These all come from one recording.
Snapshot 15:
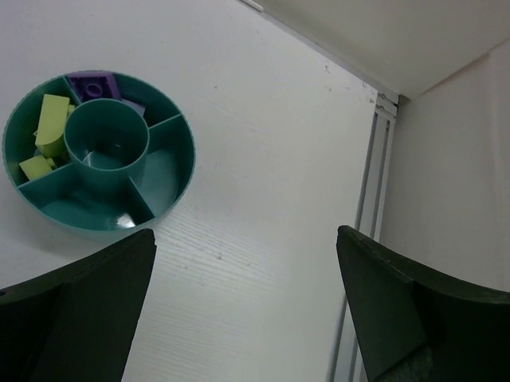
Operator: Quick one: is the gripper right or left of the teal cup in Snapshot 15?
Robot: right
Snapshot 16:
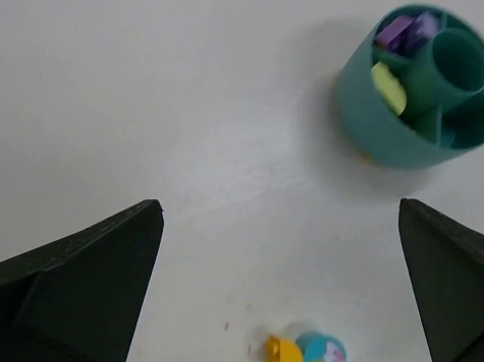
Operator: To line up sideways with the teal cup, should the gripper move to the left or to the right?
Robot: right
